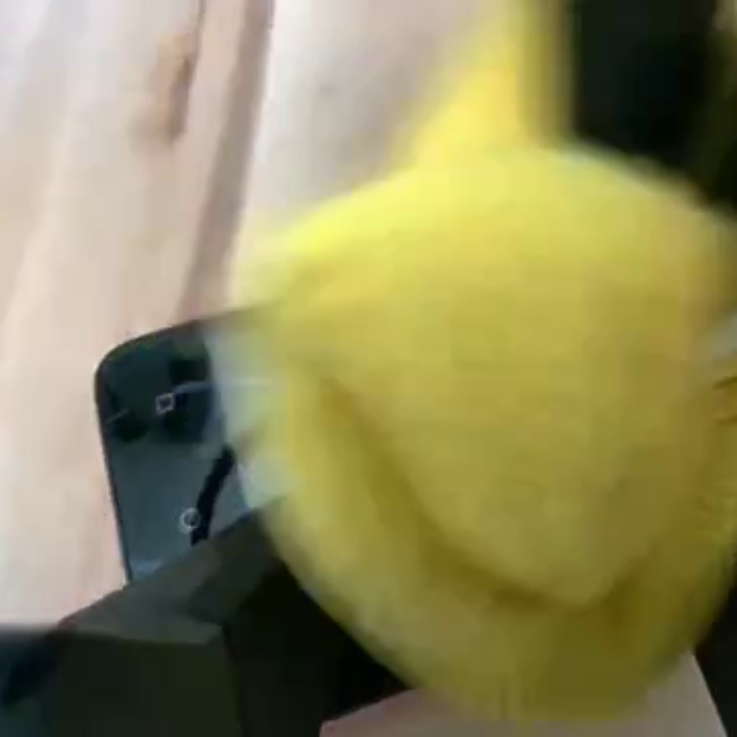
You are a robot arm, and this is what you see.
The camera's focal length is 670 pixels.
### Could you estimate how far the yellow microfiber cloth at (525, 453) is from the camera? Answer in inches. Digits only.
2.8

